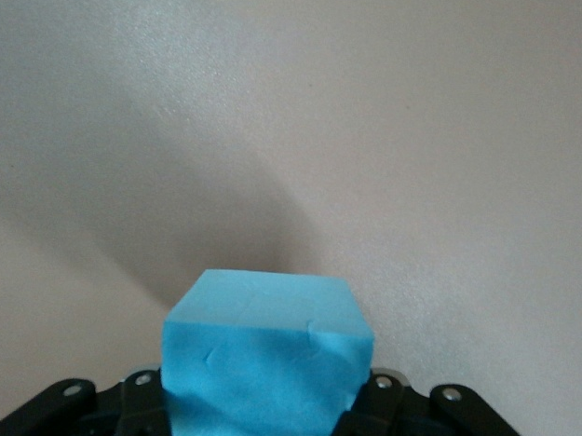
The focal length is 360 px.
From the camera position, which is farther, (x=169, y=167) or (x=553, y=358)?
(x=553, y=358)

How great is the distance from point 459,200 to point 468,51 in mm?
81

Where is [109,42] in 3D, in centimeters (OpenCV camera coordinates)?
(-9.4, -9.0, 18.6)

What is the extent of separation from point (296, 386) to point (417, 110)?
0.519 feet

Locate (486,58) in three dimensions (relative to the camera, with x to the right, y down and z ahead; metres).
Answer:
(0.107, -0.088, 0.196)

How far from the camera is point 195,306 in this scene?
0.377 feet

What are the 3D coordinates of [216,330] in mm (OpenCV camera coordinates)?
(-21, 32, 103)

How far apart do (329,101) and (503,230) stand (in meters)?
0.125

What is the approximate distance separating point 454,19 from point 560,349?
0.674 feet

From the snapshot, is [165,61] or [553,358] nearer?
[165,61]

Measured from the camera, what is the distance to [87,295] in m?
0.200

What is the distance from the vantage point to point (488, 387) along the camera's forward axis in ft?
0.718

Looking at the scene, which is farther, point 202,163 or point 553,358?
point 553,358

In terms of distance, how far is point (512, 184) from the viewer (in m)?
0.205

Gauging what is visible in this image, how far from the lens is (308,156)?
19.8 cm

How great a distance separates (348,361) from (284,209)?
108mm

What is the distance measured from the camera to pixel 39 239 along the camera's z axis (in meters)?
0.196

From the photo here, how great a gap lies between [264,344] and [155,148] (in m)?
0.133

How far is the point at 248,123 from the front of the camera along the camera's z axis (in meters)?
0.194

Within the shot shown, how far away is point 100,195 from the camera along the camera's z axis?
0.194m

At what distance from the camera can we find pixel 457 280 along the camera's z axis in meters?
0.210
